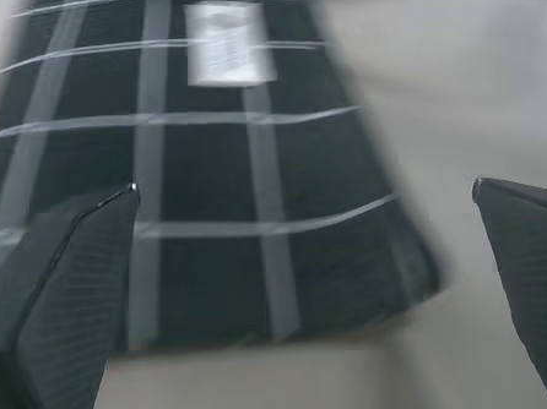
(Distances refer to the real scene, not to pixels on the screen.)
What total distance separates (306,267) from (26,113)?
4.09 inches

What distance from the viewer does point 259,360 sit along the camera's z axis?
0.410 feet

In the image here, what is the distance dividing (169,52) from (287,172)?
6.8 cm

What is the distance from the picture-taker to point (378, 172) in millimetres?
156

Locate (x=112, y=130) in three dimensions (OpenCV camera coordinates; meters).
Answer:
(-0.050, -0.023, 0.148)

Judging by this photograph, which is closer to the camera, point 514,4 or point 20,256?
point 20,256

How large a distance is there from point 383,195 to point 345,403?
0.061 metres

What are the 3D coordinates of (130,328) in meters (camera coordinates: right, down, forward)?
(-0.034, 0.029, 0.116)

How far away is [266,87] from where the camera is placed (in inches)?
6.56

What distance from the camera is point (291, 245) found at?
133 mm

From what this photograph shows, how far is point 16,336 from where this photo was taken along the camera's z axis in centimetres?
5.6

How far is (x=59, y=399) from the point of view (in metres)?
0.064

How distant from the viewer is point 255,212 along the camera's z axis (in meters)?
0.135

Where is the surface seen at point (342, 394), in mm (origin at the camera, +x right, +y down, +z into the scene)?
(17, 48, 125)

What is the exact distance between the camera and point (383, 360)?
0.130 m

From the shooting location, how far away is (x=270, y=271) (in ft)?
0.422

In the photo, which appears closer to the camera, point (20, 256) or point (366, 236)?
point (20, 256)

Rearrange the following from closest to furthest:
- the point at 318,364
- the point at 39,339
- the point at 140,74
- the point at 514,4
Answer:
the point at 39,339, the point at 318,364, the point at 140,74, the point at 514,4

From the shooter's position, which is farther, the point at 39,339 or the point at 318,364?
the point at 318,364

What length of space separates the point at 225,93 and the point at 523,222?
0.342 feet

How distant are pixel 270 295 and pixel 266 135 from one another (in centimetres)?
5.2

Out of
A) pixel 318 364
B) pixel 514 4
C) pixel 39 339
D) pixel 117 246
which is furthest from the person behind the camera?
pixel 514 4

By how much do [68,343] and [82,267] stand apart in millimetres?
11
